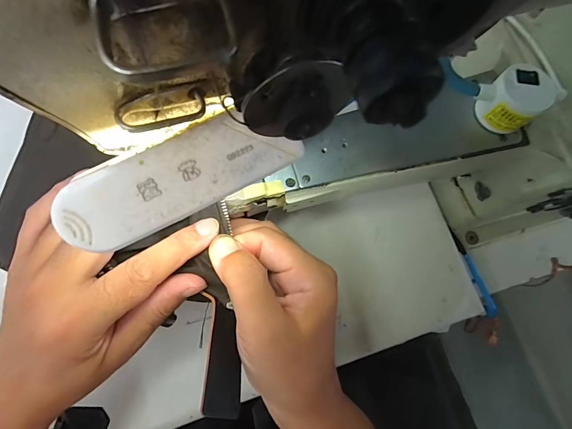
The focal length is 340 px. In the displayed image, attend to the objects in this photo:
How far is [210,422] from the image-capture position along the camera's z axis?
0.417 m

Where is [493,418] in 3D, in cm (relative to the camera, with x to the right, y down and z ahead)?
(43.1, 42.4, 69.9)

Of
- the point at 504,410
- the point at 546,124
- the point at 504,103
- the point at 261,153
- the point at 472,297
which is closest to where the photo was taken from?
the point at 261,153

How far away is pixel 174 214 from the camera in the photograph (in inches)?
4.07

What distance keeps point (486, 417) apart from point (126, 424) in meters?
0.753

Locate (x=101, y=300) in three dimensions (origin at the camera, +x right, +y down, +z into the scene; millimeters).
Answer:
(-93, 43, 169)

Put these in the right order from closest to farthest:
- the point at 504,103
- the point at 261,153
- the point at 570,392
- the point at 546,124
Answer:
the point at 261,153 → the point at 504,103 → the point at 546,124 → the point at 570,392

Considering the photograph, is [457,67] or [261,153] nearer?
[261,153]

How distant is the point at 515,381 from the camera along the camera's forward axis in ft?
1.903

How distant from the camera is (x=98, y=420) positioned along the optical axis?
0.856ft

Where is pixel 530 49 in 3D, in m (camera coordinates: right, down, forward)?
(0.182, -0.123, 0.249)

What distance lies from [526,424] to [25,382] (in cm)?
75.2

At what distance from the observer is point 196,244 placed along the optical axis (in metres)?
0.194

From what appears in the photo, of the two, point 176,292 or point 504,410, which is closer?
point 176,292

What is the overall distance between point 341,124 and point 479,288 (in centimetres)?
24.5

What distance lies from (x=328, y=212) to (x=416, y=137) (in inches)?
5.27

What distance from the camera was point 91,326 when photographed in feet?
0.551

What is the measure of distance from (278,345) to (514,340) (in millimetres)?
565

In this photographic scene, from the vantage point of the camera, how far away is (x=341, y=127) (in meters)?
0.236

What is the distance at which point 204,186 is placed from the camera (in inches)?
4.08

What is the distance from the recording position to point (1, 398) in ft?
0.601

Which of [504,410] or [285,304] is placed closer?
[285,304]

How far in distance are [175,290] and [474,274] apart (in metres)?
0.314
